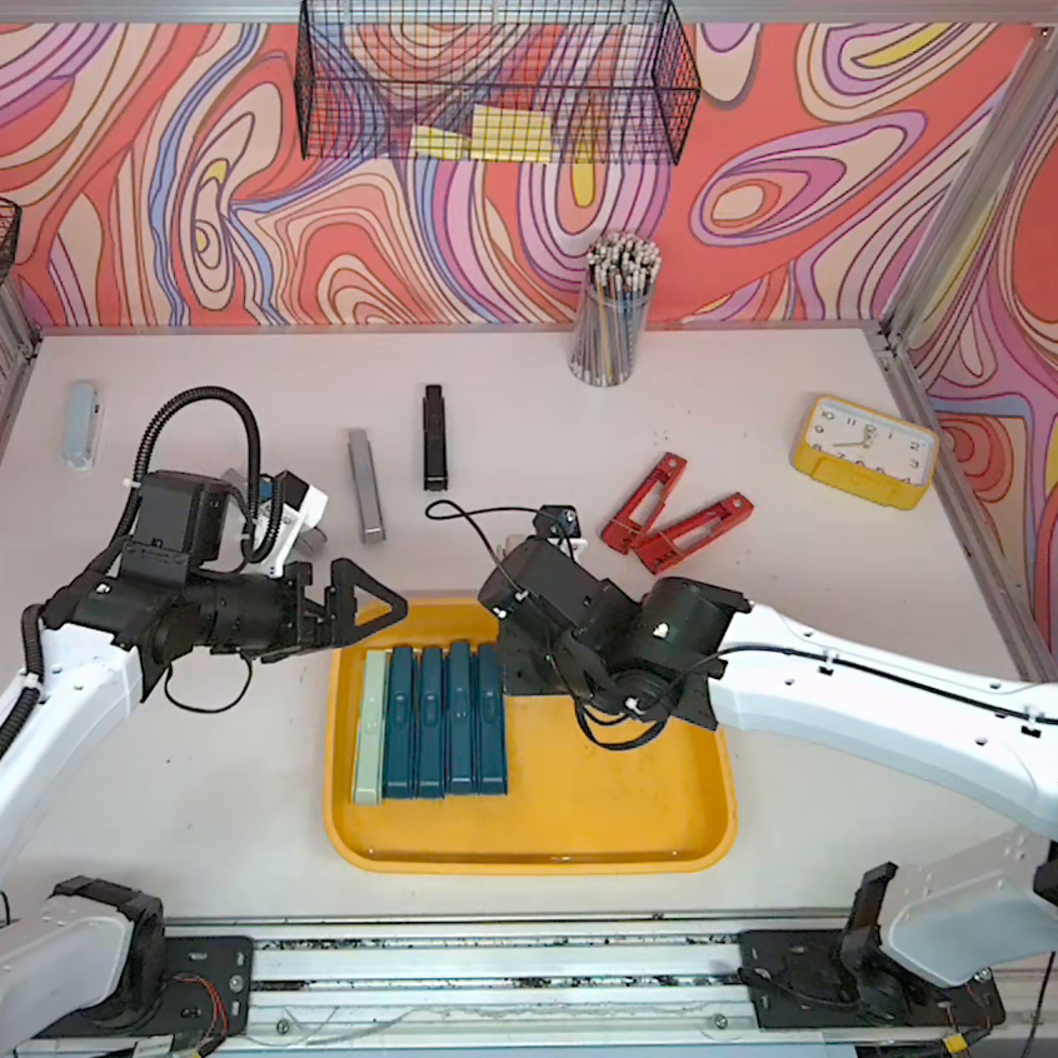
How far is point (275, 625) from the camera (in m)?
0.701
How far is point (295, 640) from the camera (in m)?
0.680
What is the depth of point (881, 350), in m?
1.255
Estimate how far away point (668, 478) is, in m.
1.055
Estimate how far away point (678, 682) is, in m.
0.532
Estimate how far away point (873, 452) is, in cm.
107.3
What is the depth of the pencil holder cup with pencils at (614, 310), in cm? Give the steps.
Edge pixels: (597, 390), (631, 230)
Physical size ~ 20.8 cm
Size in pixels = sqrt((631 - 597)**2 + (390 - 230)**2) = 164 px
Focal length ~ 920 px
Distance from the camera = focal length * physical size / size in pixels = 920 * 20.8 / 164 = 116.7 cm
